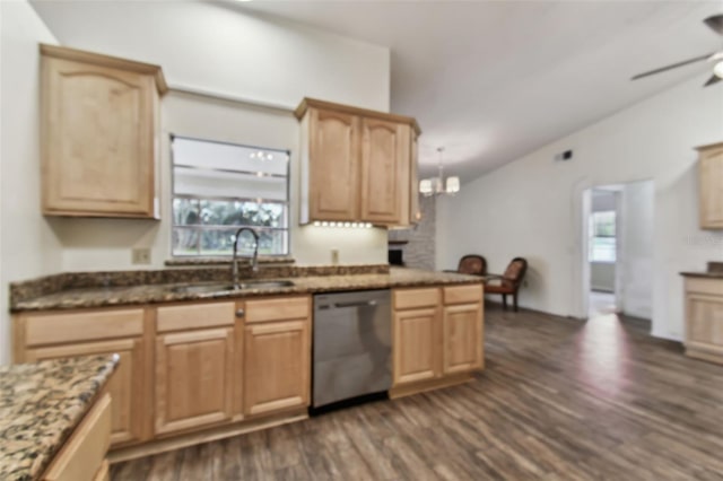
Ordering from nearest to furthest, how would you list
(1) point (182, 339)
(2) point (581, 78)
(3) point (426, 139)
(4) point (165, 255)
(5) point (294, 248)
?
(1) point (182, 339) → (4) point (165, 255) → (5) point (294, 248) → (2) point (581, 78) → (3) point (426, 139)

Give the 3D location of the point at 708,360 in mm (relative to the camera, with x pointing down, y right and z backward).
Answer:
(1278, 3689, -3369)

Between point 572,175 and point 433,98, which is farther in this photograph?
point 572,175

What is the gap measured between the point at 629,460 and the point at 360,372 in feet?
5.49

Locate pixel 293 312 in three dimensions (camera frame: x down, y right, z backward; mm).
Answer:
(487, -464, -2152)

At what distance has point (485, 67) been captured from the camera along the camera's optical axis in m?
3.38

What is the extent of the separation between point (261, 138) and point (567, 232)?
5053mm

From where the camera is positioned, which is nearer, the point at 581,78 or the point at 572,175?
the point at 581,78

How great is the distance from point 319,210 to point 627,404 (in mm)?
2851

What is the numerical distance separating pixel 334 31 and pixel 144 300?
2721 mm

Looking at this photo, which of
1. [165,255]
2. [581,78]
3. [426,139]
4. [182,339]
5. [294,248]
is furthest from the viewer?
[426,139]

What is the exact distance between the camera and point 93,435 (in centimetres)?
77

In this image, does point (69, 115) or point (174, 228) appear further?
point (174, 228)

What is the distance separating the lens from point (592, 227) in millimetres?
7977

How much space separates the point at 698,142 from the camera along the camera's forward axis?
3857 millimetres

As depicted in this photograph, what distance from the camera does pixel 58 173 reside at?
1.87 metres

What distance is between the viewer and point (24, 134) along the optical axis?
5.59 ft

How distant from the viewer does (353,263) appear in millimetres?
3004

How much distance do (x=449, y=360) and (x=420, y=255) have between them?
520cm

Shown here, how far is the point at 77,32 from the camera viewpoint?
7.20ft

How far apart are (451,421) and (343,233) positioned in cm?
173

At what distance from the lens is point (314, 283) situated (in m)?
2.36

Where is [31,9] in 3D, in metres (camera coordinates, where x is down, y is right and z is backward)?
(-1.32, -1.88, -1.81)
